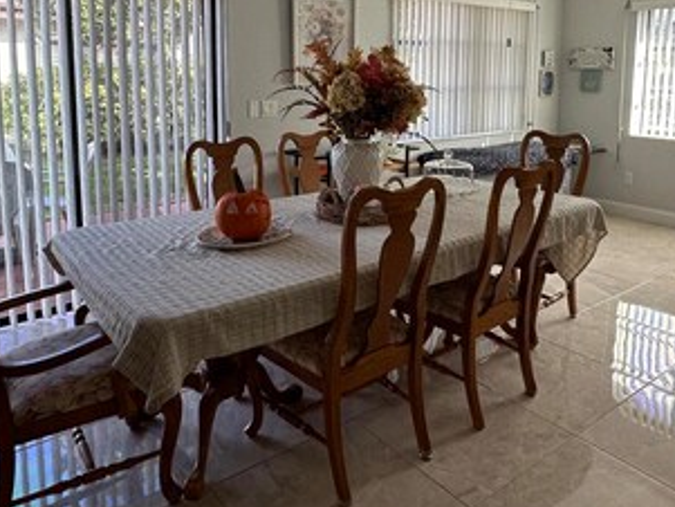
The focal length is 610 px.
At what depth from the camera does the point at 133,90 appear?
3.43 m

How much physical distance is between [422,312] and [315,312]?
440mm

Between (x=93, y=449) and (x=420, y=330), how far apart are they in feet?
4.27

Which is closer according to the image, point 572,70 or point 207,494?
point 207,494

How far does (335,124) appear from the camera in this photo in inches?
96.8

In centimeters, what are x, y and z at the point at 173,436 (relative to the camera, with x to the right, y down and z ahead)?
(-51, 55, 211)

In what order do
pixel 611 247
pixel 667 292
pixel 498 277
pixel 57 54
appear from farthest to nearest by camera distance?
1. pixel 611 247
2. pixel 667 292
3. pixel 57 54
4. pixel 498 277

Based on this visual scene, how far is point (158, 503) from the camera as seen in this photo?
2.21m

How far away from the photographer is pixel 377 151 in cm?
254

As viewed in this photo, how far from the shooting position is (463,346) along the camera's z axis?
8.12ft

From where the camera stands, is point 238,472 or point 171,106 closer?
point 238,472

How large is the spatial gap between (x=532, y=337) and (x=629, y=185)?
333 cm

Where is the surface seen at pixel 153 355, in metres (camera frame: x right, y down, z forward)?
(-0.48, 0.25, 1.72)

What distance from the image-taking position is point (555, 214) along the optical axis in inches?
109

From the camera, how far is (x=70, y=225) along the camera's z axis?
11.3ft

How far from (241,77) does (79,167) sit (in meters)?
1.12

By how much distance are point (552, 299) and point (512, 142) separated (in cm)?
254

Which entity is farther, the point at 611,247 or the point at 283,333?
the point at 611,247

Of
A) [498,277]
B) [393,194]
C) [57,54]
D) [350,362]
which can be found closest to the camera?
[393,194]

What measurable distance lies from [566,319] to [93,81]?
2.93m

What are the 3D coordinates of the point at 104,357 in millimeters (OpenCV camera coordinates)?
(-726, 301, 2041)

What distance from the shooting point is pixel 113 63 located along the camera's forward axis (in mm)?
3320

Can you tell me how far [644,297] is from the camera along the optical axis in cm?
375
